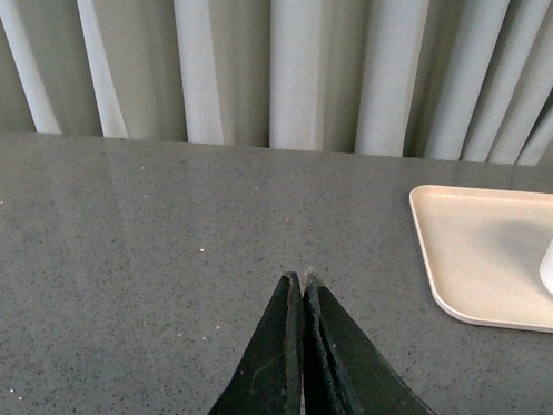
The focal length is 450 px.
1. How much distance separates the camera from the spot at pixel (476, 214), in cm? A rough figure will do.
About 55 centimetres from the camera.
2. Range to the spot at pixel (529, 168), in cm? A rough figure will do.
65 centimetres from the camera.
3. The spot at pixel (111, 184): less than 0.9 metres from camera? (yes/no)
yes
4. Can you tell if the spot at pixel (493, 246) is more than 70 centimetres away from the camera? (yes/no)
no
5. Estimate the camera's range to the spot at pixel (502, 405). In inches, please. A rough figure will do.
The camera is 13 inches from the spot at pixel (502, 405).
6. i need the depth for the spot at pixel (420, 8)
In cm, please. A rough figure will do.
53 centimetres.
